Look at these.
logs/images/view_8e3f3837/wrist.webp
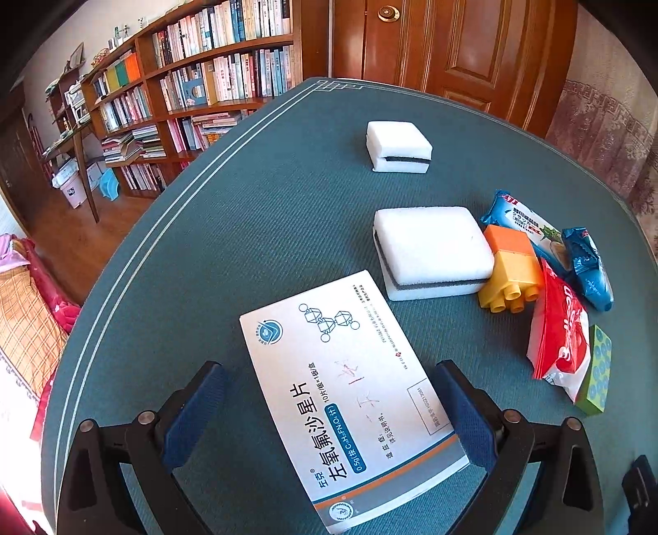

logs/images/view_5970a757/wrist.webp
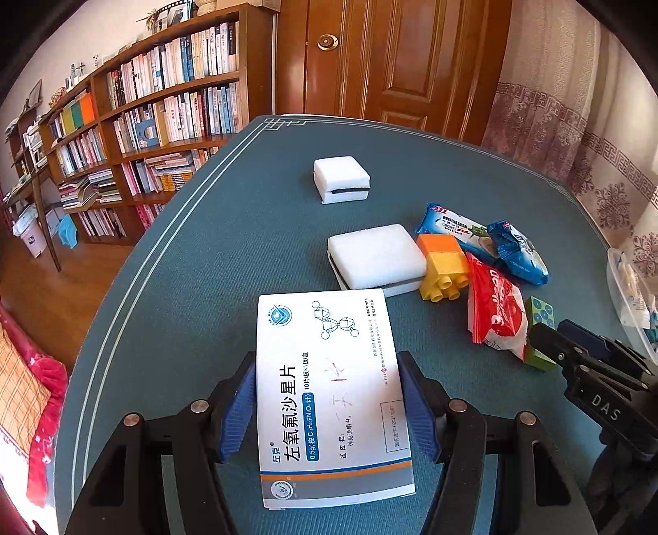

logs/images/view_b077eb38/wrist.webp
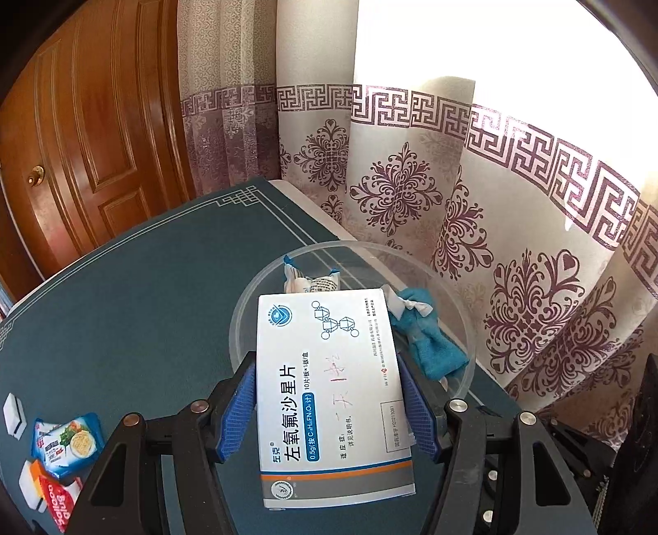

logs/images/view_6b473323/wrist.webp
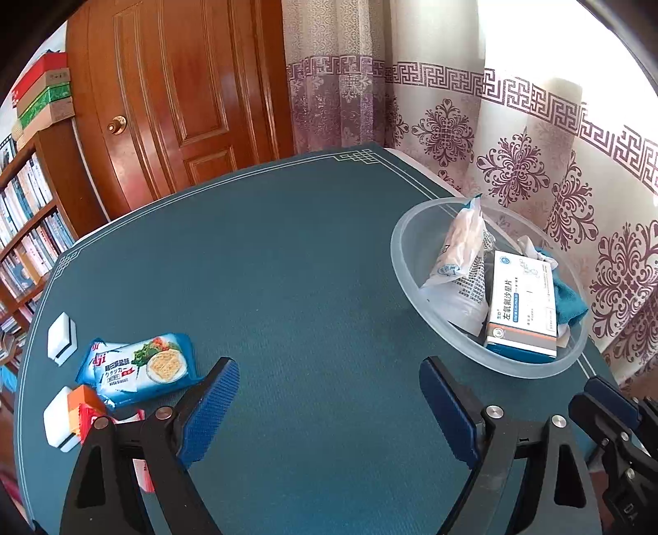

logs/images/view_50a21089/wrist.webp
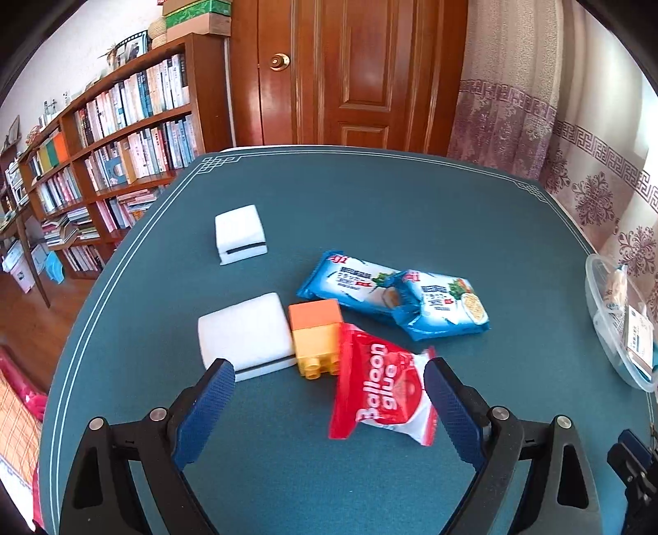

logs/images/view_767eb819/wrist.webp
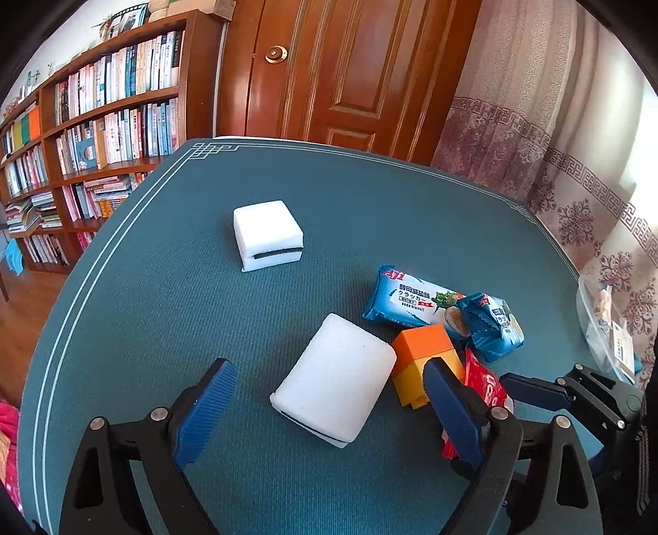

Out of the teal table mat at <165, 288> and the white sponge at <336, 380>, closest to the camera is the white sponge.
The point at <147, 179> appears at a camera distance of 0.25 metres.
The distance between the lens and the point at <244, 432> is 0.11 metres.
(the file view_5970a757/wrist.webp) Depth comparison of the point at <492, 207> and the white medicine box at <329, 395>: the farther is the point at <492, 207>.
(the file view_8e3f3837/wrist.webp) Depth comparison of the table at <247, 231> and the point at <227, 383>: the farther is the table at <247, 231>.
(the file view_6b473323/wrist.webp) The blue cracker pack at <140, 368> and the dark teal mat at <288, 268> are 0.17 metres apart.
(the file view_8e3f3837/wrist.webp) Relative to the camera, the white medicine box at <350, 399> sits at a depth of 0.09 metres.
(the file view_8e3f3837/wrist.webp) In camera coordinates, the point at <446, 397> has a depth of 0.09 metres.
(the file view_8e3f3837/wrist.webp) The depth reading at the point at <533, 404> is 0.10 metres.
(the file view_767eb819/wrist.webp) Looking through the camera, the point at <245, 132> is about 0.77 metres away.
